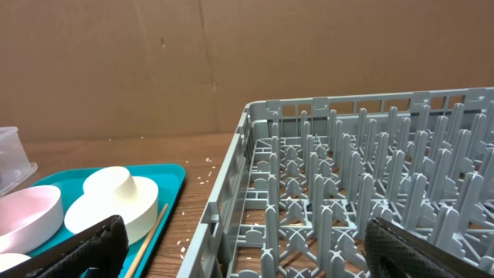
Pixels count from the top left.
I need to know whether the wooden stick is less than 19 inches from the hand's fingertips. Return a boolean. true
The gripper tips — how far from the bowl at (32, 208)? 17.2 inches
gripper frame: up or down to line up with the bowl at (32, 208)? down
